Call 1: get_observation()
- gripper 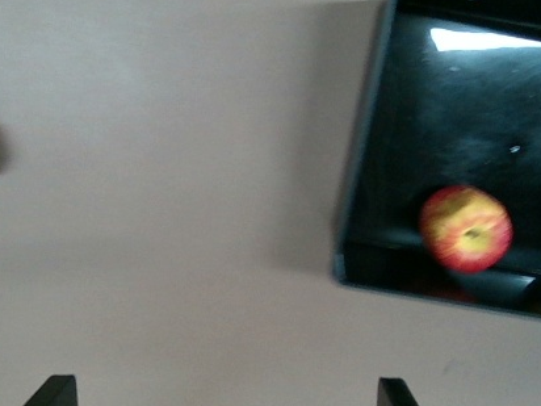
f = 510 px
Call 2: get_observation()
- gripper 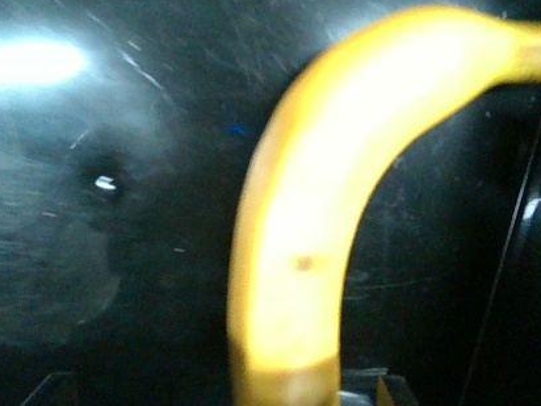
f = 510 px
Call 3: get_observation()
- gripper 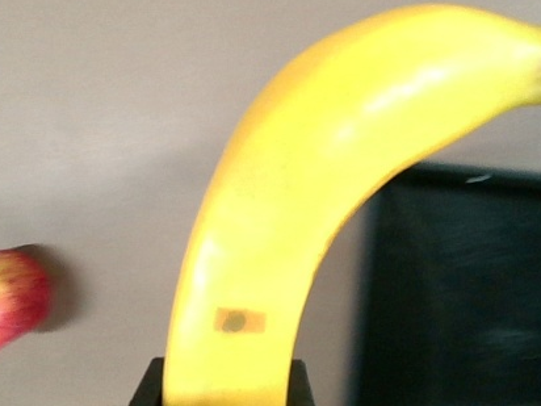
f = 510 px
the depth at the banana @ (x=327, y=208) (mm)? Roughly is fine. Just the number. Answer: 116
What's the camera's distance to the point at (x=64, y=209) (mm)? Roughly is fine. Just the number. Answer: 388
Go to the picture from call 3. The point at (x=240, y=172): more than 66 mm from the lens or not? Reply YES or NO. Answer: YES
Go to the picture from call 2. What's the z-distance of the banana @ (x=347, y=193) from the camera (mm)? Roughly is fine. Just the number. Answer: 148
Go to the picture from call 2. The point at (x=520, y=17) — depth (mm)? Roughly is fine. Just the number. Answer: 178
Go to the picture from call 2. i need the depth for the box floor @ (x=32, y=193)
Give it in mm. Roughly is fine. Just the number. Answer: 184
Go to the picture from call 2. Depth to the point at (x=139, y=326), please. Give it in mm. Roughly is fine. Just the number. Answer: 194
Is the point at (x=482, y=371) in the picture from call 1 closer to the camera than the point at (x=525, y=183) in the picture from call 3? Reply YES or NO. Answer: NO
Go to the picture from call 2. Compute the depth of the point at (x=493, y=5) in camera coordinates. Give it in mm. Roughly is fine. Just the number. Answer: 177
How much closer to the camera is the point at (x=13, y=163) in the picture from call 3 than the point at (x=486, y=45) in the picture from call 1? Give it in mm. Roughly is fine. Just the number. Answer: 64
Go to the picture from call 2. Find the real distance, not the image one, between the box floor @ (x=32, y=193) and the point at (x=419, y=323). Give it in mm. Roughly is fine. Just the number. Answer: 154
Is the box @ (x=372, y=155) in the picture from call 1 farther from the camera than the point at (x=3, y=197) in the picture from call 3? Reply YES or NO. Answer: YES
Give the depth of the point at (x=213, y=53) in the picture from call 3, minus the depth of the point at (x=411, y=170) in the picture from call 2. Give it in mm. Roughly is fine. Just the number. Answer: 173
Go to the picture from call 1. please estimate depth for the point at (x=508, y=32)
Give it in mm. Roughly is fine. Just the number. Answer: 449
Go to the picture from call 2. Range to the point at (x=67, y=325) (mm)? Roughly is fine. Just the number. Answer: 193
